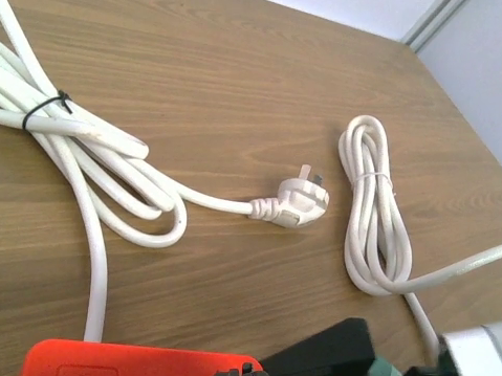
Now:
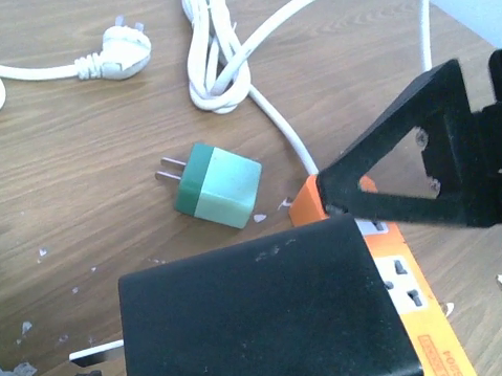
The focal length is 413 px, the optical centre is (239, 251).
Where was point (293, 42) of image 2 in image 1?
[425, 216]
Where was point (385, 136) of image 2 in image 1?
moved
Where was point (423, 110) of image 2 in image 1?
moved
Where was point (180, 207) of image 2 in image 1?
out of view
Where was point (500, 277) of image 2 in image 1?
out of view
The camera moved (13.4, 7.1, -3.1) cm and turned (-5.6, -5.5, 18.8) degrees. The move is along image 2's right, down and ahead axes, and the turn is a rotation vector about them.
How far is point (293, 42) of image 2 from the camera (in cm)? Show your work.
In image 1: (425, 216)
Lens distortion: small
Without the rotation = (425, 216) rotated by (5.6, 5.5, -18.8) degrees = (449, 104)
Parallax in x = 449 − 293 = 156 px
Pixels from centre = 449 − 239 = 210 px
Depth = (focal length × move right − pixels from centre × move ahead) ÷ parallax = (413 × 13.4 − 210 × (-3.1)) ÷ 156 = (5534.2 − (-651)) ÷ 156 = 6185.2 ÷ 156 = 39.6 cm
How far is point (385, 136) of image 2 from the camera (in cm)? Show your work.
In image 1: it moved, so can't triangulate
Estimated depth ≈ 14.0 cm
